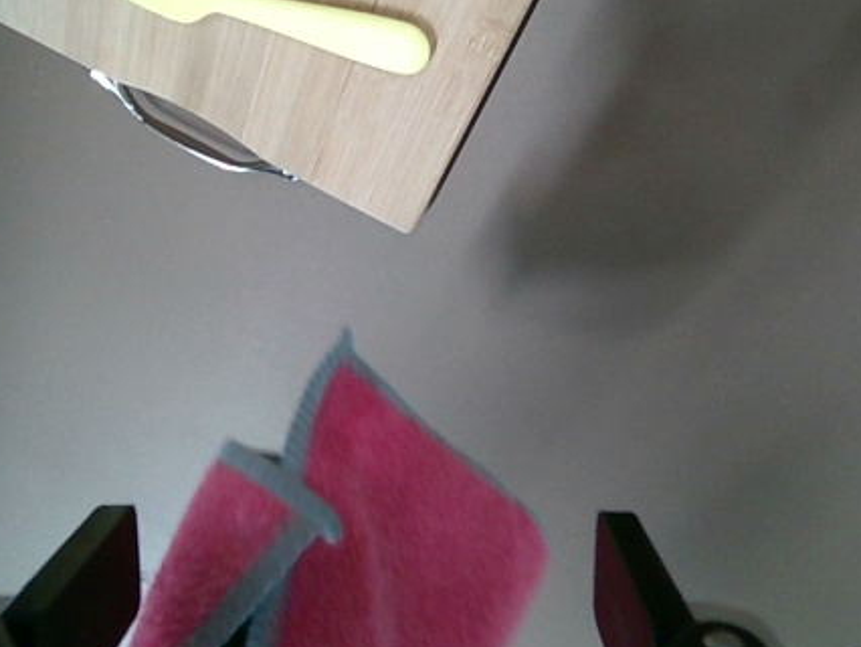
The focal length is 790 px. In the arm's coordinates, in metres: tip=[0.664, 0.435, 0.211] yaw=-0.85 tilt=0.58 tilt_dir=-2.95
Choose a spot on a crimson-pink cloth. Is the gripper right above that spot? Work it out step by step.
Crimson-pink cloth: at (391, 627)
Going straight down, the gripper lands at: (551, 110)
Offset right in the image ≈ 0.005 m (measured in the arm's xy plane; from this camera angle, the point appears left of the landing spot)
Offset up in the image ≈ -0.028 m
Image right, in the arm's axes = (cos(yaw), sin(yaw)) = (cos(-0.85), sin(-0.85)) = (0.660, -0.751)
Image up, in the arm's axes = (-sin(yaw), cos(yaw)) = (0.751, 0.660)
Move = offset right × image right + offset up × image up = 0.005 × (0.660, -0.751) + (-0.028) × (0.751, 0.660) = (-0.018, -0.022) m
Goal = tip + move = (0.664, 0.435) + (-0.018, -0.022) = (0.646, 0.413) m
Length of the move = √((-0.018)² + (-0.022)²) = 0.028 m
Lined up (within 0.02 m)? 0.028 ≥ 0.02, so no
